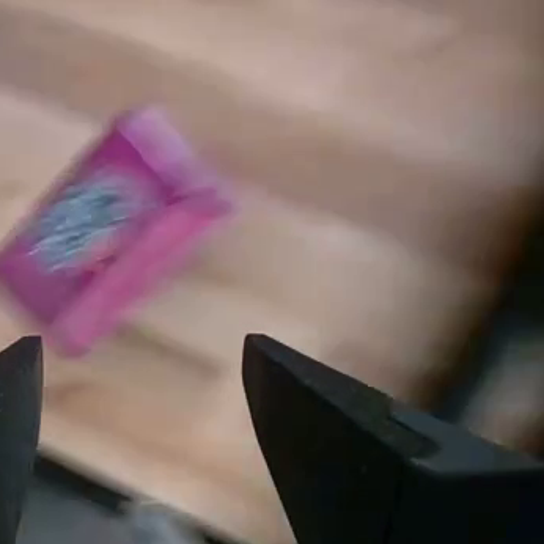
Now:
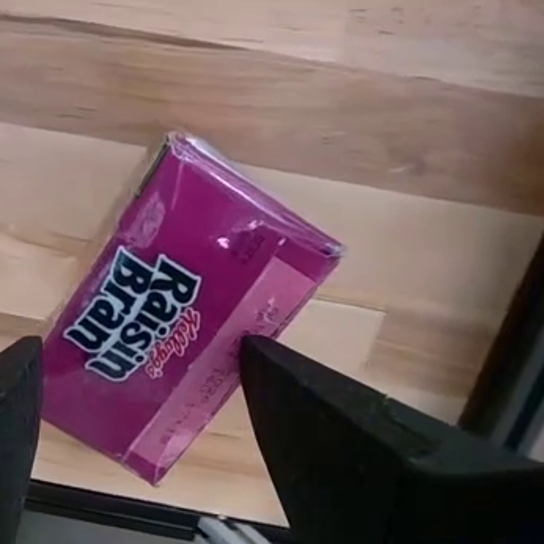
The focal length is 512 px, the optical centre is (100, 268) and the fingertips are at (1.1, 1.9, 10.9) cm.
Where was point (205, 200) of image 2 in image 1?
[137, 158]
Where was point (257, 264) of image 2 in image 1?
[163, 209]
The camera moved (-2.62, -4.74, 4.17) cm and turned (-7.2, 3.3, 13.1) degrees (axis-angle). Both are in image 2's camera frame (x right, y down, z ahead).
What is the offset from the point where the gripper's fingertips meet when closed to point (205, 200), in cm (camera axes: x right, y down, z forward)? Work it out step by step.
Match in image 1: (137, 158)
Lens distortion: small
Corrected for the turn = (137, 158) rotated by (7.2, -3.3, -13.1) degrees = (74, 87)
Disparity in x = 74 - 205 = -131 px
Pixels from centre = 74 - 100 = -26 px
Depth = (focal length × move right - pixels from centre × move ahead) / disparity = (512 × (-2.62) - (-26) × 4.17) / (-131) = (-1341.44 - (-108.42)) / (-131) = -1233.02 / (-131) = 9.4 cm
Right of the camera = (x - centre x) × depth / focal length = (205 - 100) × 9.4 / 512 = 1.9 cm
Down from the camera = (y - centre y) × depth / focal length = (200 - 268) × 9.4 / 512 = -1.2 cm
From the fingertips = (right, down, depth) - fingertips = (1.9, -1.2, 9.4) - (1.1, 1.9, 10.9) = (0.8, -3.1, -1.5) cm
Would the fingertips close on that exact spot? no
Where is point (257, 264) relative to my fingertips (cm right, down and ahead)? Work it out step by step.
Match in image 1: (163, 209)
Lens distortion: small
Corrected for the turn = (163, 209) rotated by (7.2, -3.3, -13.1) degrees = (112, 134)
Disparity in x = 112 - 257 = -145 px
Pixels from centre = 112 - 100 = 12 px
Depth = (focal length × move right - pixels from centre × move ahead) / disparity = (512 × (-2.62) - 12 × 4.17) / (-145) = (-1341.44 - 50.04) / (-145) = -1391.48 / (-145) = 9.6 cm
Right of the camera = (x - centre x) × depth / focal length = (257 - 100) × 9.6 / 512 = 2.9 cm
Down from the camera = (y - centre y) × depth / focal length = (264 - 268) × 9.6 / 512 = -0.1 cm
From the fingertips = (right, down, depth) - fingertips = (2.9, -0.1, 9.6) - (1.1, 1.9, 10.9) = (1.8, -2.0, -1.3) cm
Would the fingertips close on that exact spot? no
